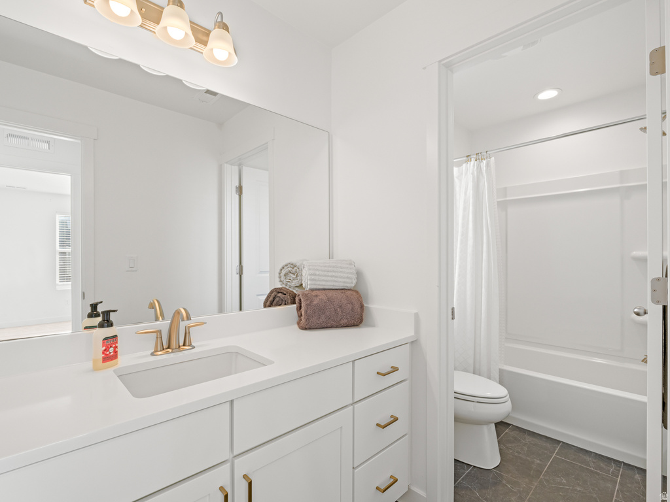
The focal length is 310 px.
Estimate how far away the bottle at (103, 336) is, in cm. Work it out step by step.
Endpoints: (105, 310), (105, 368)
Real size ≈ 19.0 cm
Size in pixels = 368 - 310 = 58 px
Depth = focal length · real size / size in pixels = 310 · 19.0 / 58 = 101.6 cm
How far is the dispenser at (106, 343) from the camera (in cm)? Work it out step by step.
Endpoints: (105, 309), (105, 368)
Real size ≈ 19.0 cm
Size in pixels = 368 - 309 = 59 px
Depth = focal length · real size / size in pixels = 310 · 19.0 / 59 = 99.8 cm
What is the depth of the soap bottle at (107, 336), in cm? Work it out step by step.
Endpoints: (105, 310), (105, 369)
Real size ≈ 19.0 cm
Size in pixels = 369 - 310 = 59 px
Depth = focal length · real size / size in pixels = 310 · 19.0 / 59 = 99.8 cm
